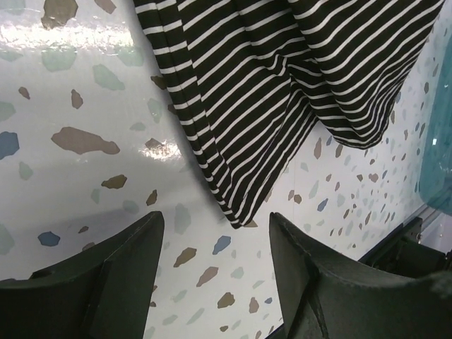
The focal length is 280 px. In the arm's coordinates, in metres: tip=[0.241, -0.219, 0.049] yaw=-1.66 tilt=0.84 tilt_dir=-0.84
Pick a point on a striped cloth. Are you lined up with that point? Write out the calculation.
Striped cloth: pixel (255, 70)
Where the gripper would land, going straight down: (179, 196)
Error right in the image ≈ 0.054 m
Error up in the image ≈ 0.080 m
Image right, in the arm's axes = (cos(yaw), sin(yaw)) = (cos(-1.66), sin(-1.66)) = (-0.089, -0.996)
Image up, in the arm's axes = (-sin(yaw), cos(yaw)) = (0.996, -0.089)
Move = error right × image right + error up × image up = 0.054 × (-0.089, -0.996) + 0.080 × (0.996, -0.089) = (0.075, -0.061) m
Target = tip + move = (0.241, -0.219) + (0.075, -0.061) = (0.316, -0.280) m
Distance to move = √(0.075² + (-0.061)²) = 0.097 m
Lined up (within 0.02 m)? 0.097 ≥ 0.02, so no
